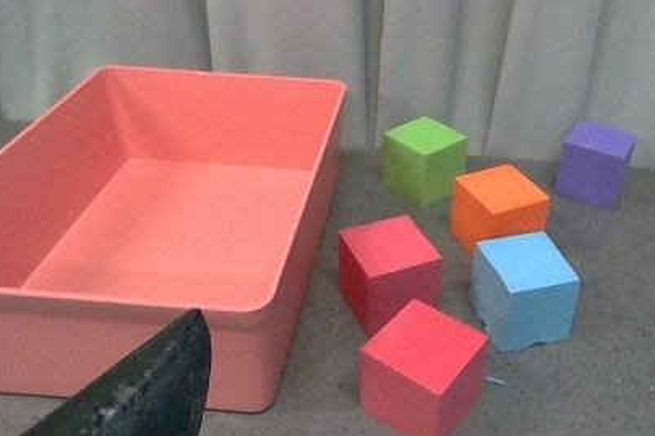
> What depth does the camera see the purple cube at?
628 millimeters
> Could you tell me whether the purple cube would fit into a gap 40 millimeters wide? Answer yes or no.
no
